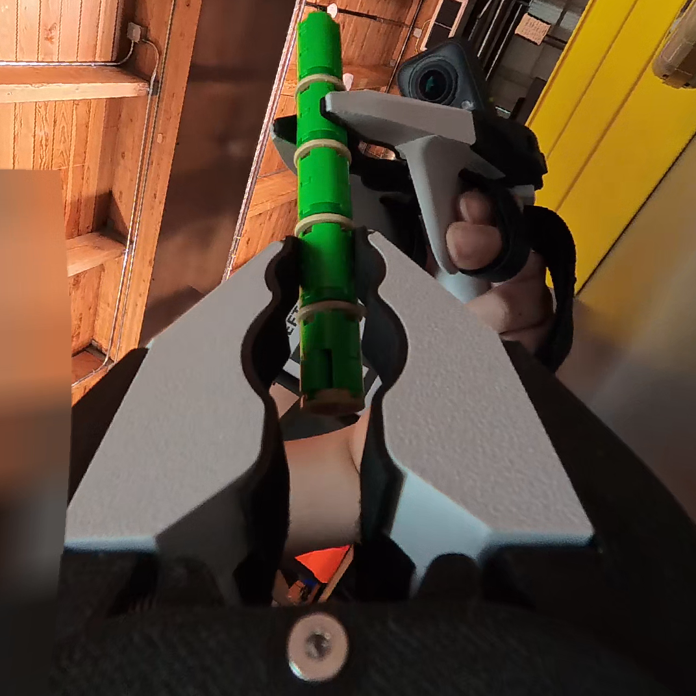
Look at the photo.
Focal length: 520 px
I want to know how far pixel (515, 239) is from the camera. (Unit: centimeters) 20.6 centimeters
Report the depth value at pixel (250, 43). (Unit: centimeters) 283.3 centimeters
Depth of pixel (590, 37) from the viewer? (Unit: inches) 13.0 inches
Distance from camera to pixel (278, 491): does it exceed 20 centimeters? no
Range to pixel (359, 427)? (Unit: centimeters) 44.9 centimeters
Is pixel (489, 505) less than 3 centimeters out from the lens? no
